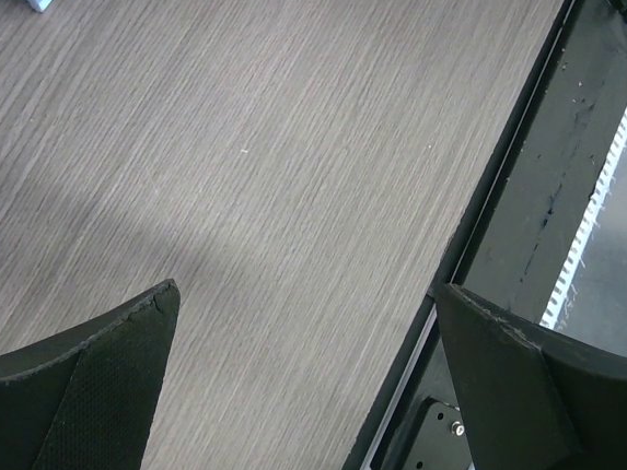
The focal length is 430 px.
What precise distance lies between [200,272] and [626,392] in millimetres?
223

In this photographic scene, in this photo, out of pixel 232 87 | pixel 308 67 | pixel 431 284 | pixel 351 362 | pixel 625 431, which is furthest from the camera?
pixel 431 284

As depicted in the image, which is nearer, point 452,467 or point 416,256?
point 416,256

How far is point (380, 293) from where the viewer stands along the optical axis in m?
0.311

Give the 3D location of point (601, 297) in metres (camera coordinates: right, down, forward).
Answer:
(0.295, 0.065, 0.431)

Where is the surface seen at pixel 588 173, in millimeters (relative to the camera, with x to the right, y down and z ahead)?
(266, -60, 407)

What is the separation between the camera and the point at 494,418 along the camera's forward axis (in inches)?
4.09

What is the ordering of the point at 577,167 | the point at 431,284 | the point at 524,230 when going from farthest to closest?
the point at 577,167 > the point at 524,230 > the point at 431,284

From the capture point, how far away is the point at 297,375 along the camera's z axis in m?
0.285

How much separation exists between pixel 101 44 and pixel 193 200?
92 mm

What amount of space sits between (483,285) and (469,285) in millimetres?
14

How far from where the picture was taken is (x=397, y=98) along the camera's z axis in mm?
307

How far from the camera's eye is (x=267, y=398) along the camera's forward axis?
0.277 metres

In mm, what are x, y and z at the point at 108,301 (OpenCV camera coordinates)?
(-110, 36, 232)

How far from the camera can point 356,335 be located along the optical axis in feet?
0.999

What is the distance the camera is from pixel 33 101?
0.212m

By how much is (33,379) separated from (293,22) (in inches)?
9.99

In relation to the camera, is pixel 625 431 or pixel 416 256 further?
pixel 416 256

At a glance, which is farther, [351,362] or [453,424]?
[453,424]

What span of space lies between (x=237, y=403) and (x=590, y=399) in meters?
0.234

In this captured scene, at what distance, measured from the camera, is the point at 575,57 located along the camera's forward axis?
390 mm

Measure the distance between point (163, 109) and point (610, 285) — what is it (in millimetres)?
455

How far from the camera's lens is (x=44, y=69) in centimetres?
21.3
